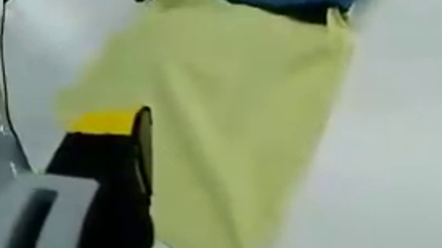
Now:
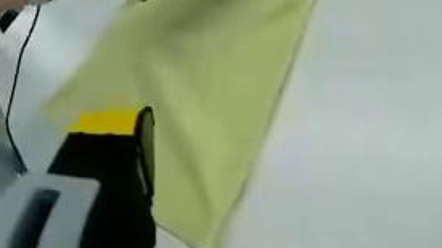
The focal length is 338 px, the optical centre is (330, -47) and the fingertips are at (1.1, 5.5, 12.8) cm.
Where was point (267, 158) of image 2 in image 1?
[300, 208]
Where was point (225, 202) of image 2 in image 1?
out of view
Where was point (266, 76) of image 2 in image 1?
[299, 123]
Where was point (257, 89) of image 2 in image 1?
[290, 135]
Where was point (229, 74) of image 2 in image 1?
[259, 114]
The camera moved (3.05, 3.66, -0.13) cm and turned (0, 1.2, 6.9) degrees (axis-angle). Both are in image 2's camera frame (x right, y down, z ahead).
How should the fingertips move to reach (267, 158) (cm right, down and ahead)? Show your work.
Match in image 1: (300, 208)
Lens distortion: too large to triangulate
Estimated depth ≈ 15.3 cm
Right of the camera ≈ -3.3 cm
Down from the camera ≈ 10.8 cm
Offset = (right, down, depth) − fingertips = (-3.3, 10.8, 15.3) − (1.1, 5.5, 12.8) = (-4.4, 5.3, 2.5) cm
Would the fingertips close on that exact spot? no
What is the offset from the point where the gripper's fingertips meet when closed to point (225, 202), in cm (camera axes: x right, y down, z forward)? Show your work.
Match in image 1: out of view, so can't triangulate
Estimated depth ≈ 13.2 cm
Right of the camera ≈ -5.4 cm
Down from the camera ≈ 12.7 cm
Offset = (right, down, depth) − fingertips = (-5.4, 12.7, 13.2) − (1.1, 5.5, 12.8) = (-6.5, 7.2, 0.4) cm
Would the fingertips close on that exact spot? no
